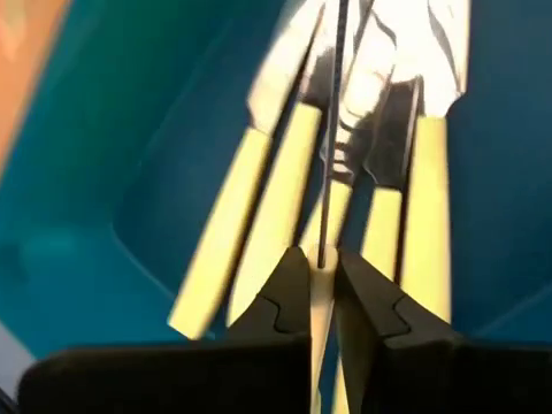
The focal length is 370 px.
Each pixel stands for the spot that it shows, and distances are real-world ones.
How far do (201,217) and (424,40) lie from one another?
12.6 cm

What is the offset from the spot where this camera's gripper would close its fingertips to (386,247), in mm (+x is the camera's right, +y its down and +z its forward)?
(30, -3, 37)

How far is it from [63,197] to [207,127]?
0.074 meters

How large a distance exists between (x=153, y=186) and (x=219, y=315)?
0.245 feet

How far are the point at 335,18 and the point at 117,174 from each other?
0.414 ft

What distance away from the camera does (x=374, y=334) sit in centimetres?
6.4

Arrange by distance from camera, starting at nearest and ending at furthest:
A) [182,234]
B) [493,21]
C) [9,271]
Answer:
[493,21] < [9,271] < [182,234]

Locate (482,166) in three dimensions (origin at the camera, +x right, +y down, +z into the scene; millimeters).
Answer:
(79, -16, 140)

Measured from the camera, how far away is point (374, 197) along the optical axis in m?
0.148

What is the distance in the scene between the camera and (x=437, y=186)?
0.139 metres

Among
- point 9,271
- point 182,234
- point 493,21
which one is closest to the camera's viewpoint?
point 493,21

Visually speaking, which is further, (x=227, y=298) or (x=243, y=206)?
(x=227, y=298)

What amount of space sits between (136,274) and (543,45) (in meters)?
0.210

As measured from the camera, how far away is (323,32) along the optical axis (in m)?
0.141

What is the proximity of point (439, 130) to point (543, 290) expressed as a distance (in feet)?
0.247

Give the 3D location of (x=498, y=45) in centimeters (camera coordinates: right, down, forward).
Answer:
(7.9, -5.7, 12.9)

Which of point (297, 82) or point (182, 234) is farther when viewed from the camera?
point (182, 234)

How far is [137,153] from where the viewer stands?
0.191m

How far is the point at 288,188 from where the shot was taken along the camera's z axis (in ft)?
0.511

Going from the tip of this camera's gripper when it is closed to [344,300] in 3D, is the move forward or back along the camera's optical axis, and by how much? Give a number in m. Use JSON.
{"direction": "back", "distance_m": 0.025}

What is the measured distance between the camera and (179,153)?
0.187 m

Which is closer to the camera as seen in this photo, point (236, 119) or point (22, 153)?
point (22, 153)

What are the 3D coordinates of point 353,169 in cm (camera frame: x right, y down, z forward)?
(3.1, -1.5, 14.8)

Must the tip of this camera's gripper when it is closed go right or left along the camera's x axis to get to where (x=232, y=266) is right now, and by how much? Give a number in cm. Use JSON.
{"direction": "left", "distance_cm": 3.4}

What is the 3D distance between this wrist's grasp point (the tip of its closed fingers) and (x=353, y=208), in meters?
0.051

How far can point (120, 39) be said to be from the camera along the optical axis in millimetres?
134

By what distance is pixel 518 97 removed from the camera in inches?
5.15
